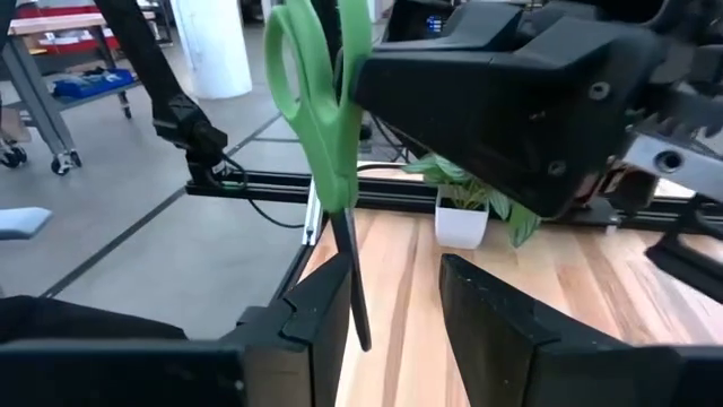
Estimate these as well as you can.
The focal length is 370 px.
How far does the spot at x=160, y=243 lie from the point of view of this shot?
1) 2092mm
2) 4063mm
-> 1
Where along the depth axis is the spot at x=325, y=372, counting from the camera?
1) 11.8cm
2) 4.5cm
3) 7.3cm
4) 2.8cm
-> 3
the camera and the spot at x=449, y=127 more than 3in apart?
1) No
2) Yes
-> 2
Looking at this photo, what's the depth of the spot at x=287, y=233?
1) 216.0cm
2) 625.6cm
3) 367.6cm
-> 1
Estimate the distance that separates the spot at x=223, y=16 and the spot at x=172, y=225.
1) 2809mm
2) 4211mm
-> 1
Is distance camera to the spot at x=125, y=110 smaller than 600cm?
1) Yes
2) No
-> 1
